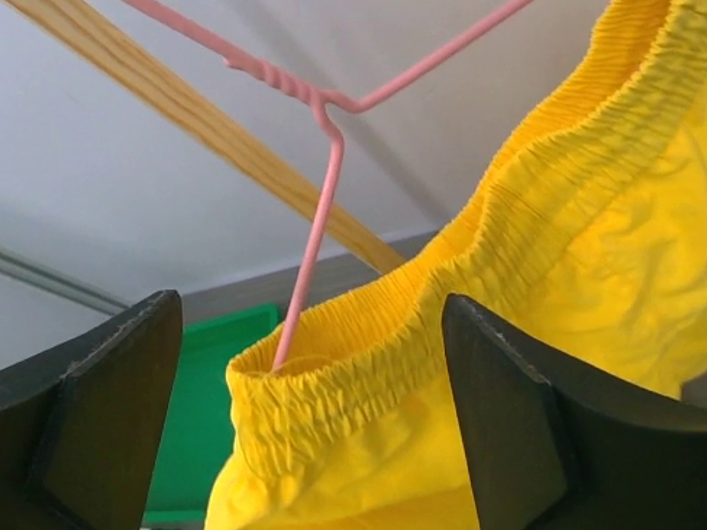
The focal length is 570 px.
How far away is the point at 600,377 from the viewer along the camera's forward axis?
9.5cm

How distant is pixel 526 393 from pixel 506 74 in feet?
1.413

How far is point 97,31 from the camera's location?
0.919 ft

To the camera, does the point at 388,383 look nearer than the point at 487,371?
No

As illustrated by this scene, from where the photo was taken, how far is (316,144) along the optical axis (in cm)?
56.5

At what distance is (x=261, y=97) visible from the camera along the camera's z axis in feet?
1.653

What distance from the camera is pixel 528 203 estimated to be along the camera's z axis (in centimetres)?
23.6

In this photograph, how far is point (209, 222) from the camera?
2.335 ft

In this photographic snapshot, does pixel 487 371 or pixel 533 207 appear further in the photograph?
pixel 533 207

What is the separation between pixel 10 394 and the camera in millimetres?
77

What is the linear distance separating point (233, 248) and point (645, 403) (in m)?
0.726

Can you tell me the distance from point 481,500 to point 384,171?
50.5 cm

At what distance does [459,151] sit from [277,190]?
23.9cm

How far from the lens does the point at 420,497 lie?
0.298 m

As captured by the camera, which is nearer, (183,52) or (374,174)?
(183,52)

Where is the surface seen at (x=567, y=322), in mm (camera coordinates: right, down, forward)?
(97, 26, 265)

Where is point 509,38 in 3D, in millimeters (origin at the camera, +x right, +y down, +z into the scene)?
(121, -176, 439)

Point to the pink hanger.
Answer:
(320, 203)
